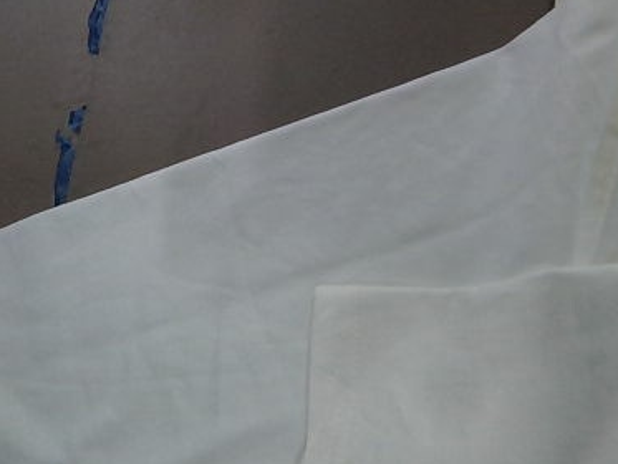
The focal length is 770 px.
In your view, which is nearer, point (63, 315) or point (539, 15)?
point (539, 15)

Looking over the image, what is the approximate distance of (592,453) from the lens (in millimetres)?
255

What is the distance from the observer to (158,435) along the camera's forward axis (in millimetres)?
324

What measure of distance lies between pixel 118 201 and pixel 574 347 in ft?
0.681

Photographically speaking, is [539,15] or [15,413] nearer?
[539,15]

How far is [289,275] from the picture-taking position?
12.28 inches

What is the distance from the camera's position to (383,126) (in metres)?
0.307

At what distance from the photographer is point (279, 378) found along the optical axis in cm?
30.5

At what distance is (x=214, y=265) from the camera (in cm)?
32.8

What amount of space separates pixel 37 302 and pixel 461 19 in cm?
23.4

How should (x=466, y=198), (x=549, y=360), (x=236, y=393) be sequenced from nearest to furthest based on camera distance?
(x=549, y=360)
(x=466, y=198)
(x=236, y=393)

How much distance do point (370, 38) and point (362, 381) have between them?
13.8cm

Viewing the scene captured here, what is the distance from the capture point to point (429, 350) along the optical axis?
283mm

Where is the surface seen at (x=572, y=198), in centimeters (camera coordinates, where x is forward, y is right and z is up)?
(27.1, 9.1, 1.2)

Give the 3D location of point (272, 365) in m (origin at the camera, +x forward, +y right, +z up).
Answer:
(0.308, -0.015, -0.052)

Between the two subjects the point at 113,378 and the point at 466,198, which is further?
the point at 113,378

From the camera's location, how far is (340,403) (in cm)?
29.3

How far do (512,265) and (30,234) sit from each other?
23.4 centimetres

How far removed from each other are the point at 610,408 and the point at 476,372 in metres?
0.043

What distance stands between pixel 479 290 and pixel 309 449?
3.43 inches

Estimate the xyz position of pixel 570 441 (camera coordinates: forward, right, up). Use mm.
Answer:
(258, 84, -67)

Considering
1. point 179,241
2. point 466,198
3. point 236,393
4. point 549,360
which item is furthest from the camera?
point 179,241

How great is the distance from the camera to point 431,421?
27.8 cm
